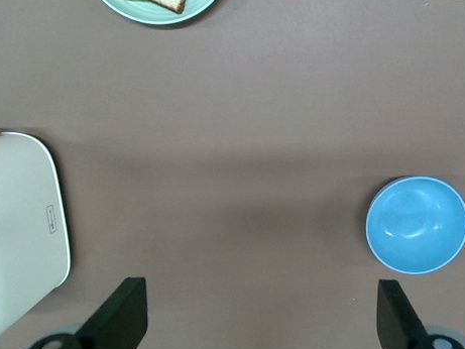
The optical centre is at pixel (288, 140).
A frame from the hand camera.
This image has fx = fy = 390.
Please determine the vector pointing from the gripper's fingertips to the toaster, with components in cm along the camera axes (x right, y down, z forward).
(-30.6, 4.4, 28.4)
